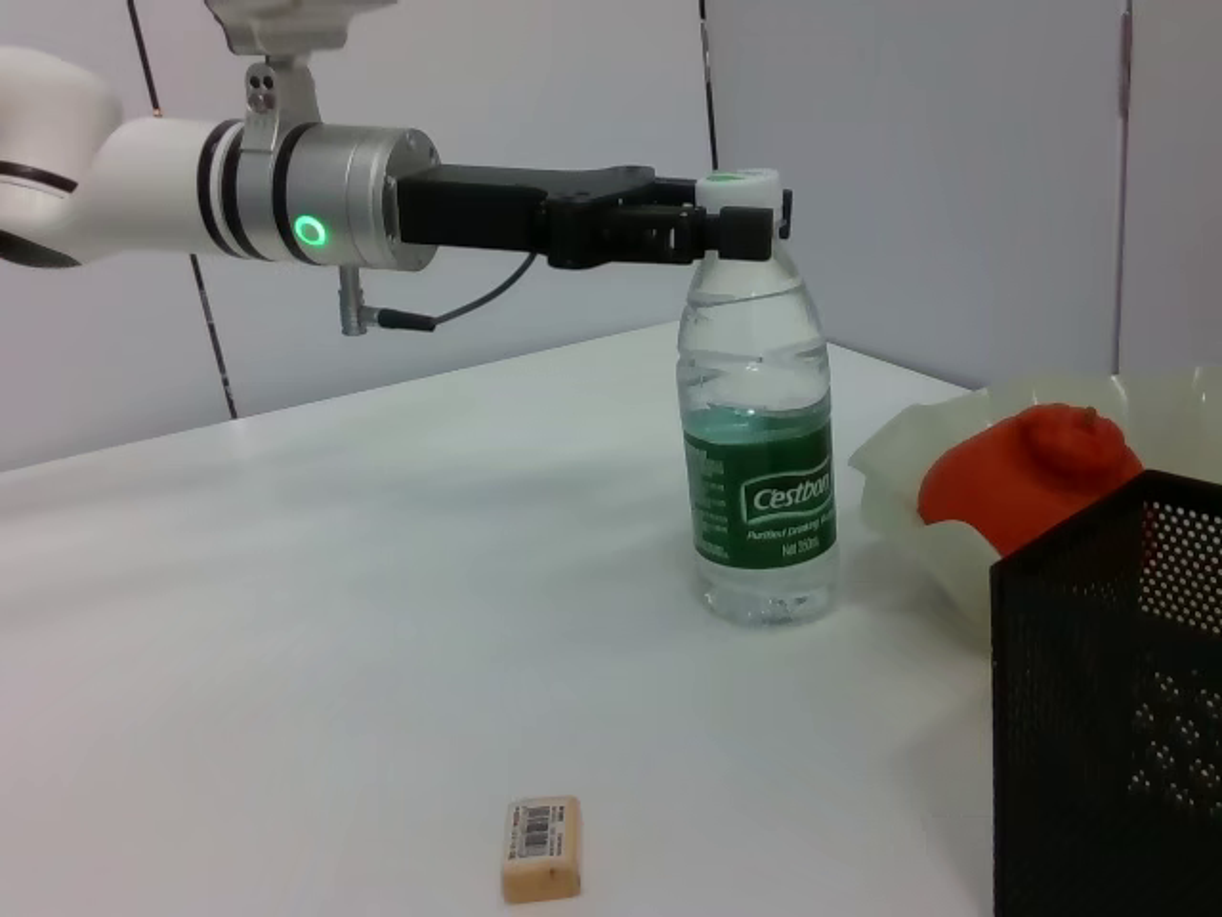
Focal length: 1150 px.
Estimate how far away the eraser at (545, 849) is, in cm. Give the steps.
Physical size ≈ 2.2 cm
Endpoints: (507, 851), (580, 849)
Size in pixels = sqrt((580 - 507)^2 + (851 - 849)^2) = 73 px
Distance = focal length * physical size / size in pixels = 1150 * 2.2 / 73 = 34.7 cm
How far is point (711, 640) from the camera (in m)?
0.470
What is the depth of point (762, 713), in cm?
41.8
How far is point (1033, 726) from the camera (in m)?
0.273
